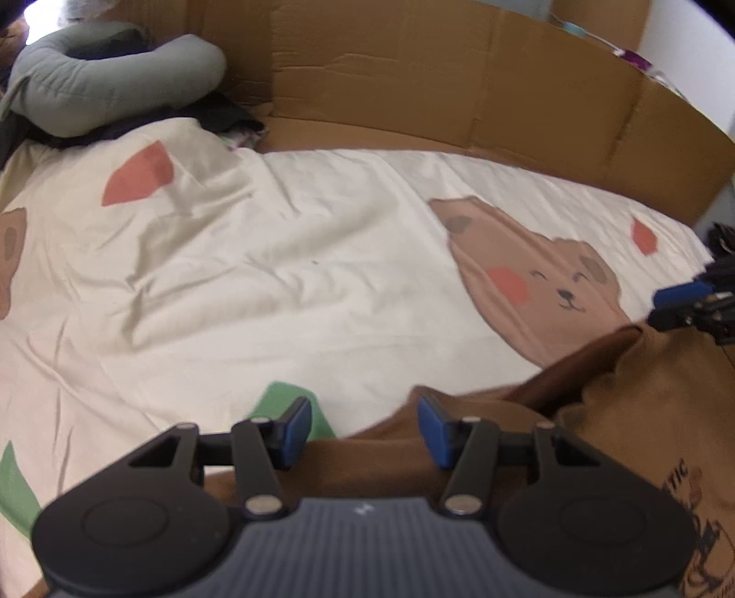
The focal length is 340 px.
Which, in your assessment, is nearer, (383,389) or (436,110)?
(383,389)

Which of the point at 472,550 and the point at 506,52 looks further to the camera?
the point at 506,52

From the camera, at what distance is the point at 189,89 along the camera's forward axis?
258mm

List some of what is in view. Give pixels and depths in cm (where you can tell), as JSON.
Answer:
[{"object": "grey curved pillow", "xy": [115, 83]}, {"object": "brown T-shirt", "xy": [653, 414]}, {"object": "cream bed sheet", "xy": [276, 276], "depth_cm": 21.3}, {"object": "cardboard wall", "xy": [460, 92], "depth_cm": 36.0}]

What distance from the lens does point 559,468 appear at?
0.063 m

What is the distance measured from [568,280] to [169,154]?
0.341 metres

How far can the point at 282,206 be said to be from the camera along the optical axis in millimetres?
251

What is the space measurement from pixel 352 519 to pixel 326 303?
0.161 m

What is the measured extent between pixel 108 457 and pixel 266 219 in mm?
195

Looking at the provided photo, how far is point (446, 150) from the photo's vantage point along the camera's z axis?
1.305 ft

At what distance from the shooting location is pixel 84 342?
0.540 feet

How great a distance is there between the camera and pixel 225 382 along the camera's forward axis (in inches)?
6.79

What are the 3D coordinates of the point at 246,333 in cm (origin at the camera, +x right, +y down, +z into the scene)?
(-6.9, 0.9, 19.2)

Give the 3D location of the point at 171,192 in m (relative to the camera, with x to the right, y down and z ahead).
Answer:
(-0.150, -0.097, 0.220)

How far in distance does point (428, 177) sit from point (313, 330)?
19.1 centimetres

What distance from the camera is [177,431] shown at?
83 millimetres

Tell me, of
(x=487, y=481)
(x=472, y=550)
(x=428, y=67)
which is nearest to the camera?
(x=472, y=550)

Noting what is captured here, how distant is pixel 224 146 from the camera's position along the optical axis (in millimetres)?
274
